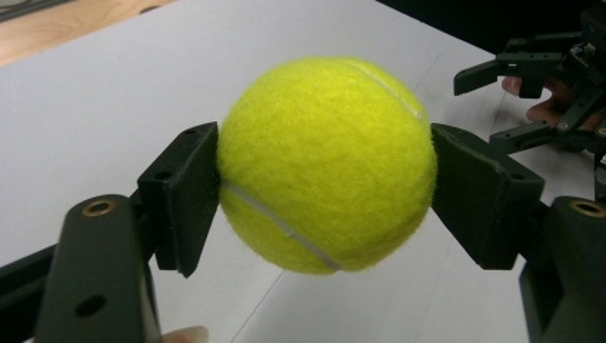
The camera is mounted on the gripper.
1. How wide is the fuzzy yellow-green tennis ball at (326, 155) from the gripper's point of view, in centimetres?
Around 6.4 centimetres, I'd say.
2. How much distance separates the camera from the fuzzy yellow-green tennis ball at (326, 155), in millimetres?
78 millimetres from the camera.
